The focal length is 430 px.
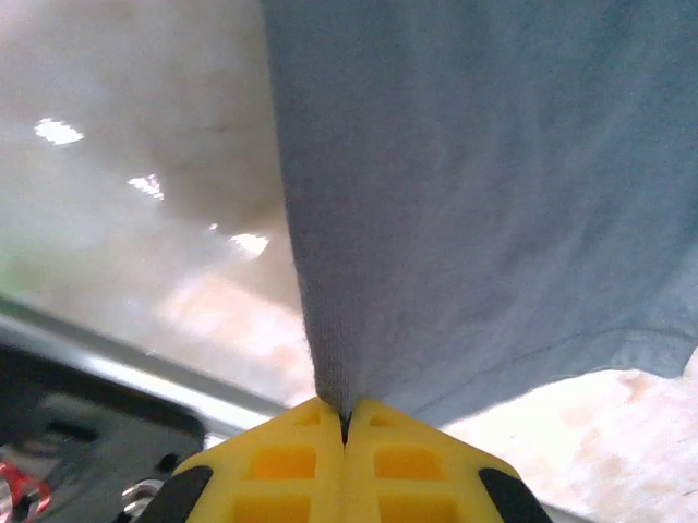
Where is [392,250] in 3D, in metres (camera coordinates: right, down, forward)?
(0.017, -0.005, 0.142)

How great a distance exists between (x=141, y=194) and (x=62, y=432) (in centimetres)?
9.3

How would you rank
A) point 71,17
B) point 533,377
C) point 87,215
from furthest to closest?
point 533,377 → point 87,215 → point 71,17

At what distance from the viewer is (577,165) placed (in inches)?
5.68

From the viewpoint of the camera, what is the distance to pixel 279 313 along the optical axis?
0.146 metres

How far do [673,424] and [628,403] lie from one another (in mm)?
45

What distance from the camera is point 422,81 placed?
0.119 meters

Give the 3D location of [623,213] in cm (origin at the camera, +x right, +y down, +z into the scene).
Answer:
(10.5, -1.9, 15.8)

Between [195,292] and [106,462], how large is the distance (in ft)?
0.262

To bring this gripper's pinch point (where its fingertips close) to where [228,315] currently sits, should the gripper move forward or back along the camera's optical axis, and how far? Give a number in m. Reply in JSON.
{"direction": "forward", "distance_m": 0.049}

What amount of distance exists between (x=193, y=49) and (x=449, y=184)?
8.2 cm

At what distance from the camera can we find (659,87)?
0.448 feet

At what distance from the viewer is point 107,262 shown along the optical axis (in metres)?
0.125

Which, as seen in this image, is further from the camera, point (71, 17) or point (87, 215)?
point (87, 215)

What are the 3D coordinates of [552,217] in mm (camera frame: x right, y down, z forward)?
(75, -17, 151)

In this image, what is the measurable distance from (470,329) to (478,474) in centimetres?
10.7

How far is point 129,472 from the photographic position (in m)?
0.163

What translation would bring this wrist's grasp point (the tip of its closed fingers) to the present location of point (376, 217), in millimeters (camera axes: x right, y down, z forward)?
(10, -49, 41)

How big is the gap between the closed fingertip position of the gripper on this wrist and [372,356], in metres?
0.064

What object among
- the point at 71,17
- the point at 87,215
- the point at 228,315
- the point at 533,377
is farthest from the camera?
the point at 533,377

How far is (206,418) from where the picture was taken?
0.533ft

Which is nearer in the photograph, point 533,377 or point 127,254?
point 127,254

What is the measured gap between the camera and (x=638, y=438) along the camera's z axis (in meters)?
0.234

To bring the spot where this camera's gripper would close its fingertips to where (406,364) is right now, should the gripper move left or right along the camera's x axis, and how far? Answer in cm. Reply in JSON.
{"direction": "right", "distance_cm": 2.4}

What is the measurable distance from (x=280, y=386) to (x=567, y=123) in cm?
13.4

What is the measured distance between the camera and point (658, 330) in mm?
192

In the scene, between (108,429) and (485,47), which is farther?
(108,429)
